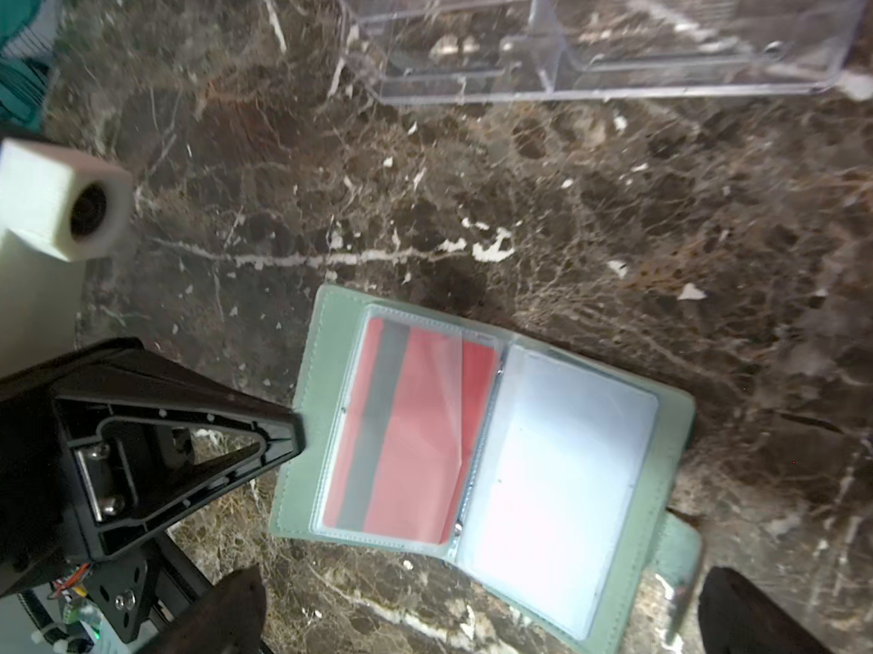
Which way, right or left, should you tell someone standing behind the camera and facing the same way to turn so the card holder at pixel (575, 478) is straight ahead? right
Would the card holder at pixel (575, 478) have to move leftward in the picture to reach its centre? yes
